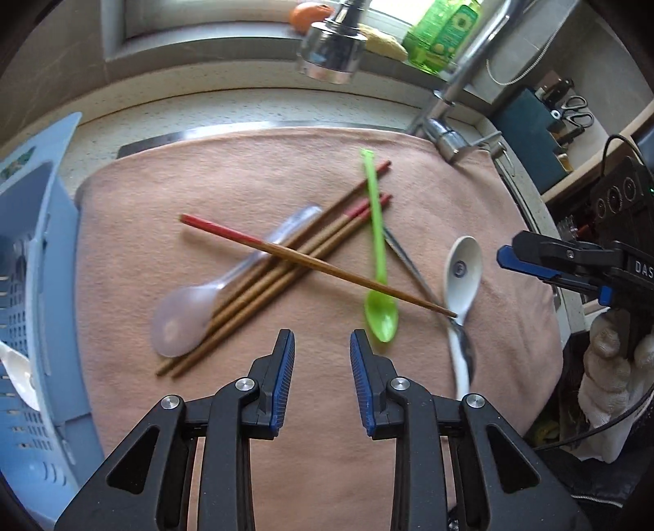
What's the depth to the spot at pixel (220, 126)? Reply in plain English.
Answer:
The estimated depth of the spot at pixel (220, 126) from the camera is 0.242 m.
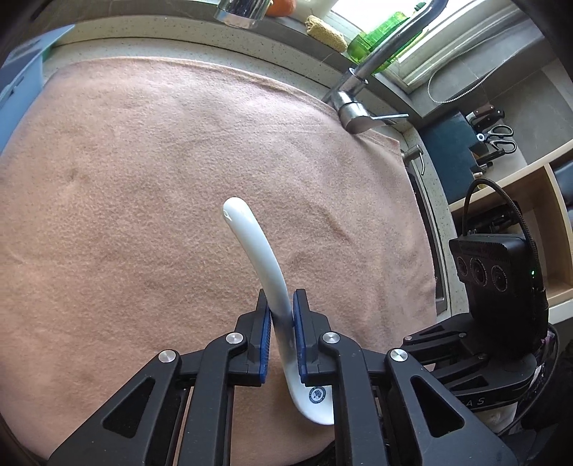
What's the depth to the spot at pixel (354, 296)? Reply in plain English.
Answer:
The estimated depth of the spot at pixel (354, 296) from the camera is 0.181 m.
